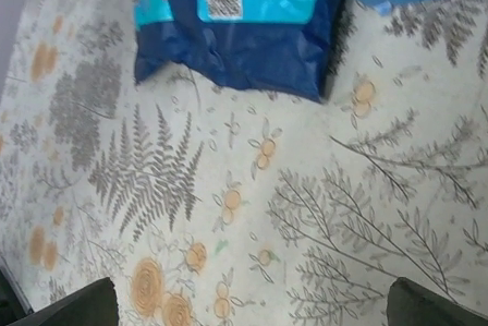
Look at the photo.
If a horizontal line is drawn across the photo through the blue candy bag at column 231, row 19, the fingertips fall below it.
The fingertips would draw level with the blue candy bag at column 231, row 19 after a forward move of 15.3 cm.
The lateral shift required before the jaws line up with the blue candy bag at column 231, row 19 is 1.1 cm left.
